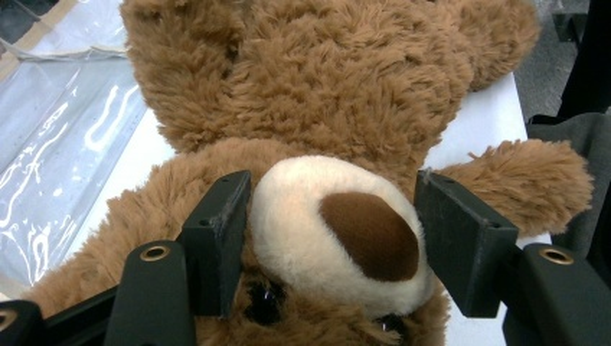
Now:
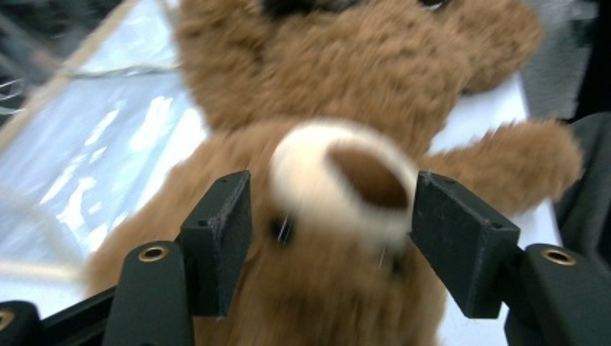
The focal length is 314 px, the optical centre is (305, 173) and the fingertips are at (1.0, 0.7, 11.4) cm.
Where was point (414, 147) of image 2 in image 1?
[413, 170]
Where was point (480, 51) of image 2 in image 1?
[479, 49]
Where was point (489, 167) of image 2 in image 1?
[491, 193]
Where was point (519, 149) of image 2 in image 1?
[524, 174]
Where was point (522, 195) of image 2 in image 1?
[525, 226]
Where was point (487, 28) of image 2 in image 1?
[488, 24]
